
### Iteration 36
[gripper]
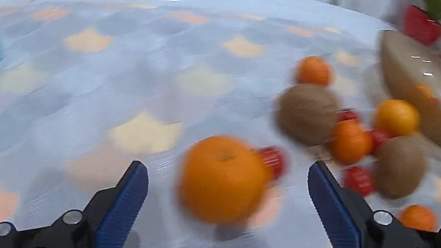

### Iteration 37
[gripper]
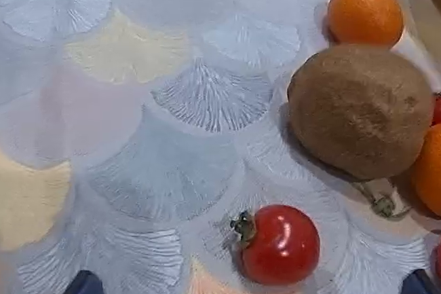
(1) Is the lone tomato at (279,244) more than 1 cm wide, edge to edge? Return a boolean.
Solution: true
